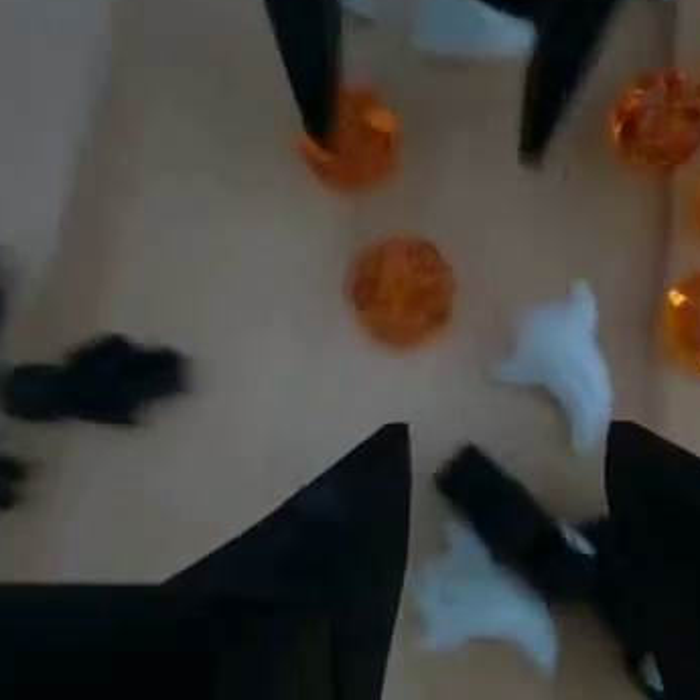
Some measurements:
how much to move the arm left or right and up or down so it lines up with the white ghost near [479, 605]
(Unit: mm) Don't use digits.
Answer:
Left: three millimetres, down: thirty-nine millimetres.
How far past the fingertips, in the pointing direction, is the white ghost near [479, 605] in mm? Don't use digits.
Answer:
Seven millimetres.
